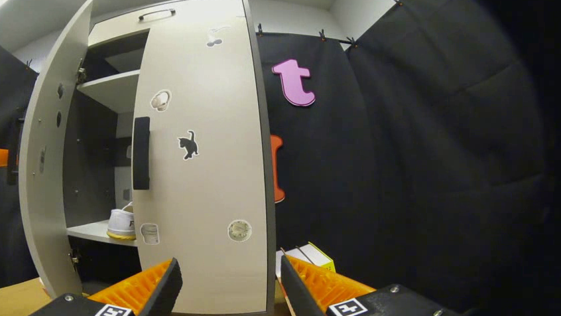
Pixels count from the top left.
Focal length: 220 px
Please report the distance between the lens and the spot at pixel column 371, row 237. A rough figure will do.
851 millimeters
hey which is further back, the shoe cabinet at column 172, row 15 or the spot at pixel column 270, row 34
the spot at pixel column 270, row 34
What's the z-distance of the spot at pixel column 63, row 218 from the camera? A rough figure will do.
290 millimeters
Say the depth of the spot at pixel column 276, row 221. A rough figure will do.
821 millimeters
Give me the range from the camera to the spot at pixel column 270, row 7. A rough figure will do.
1575 millimeters
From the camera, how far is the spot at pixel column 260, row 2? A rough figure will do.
1576 millimeters
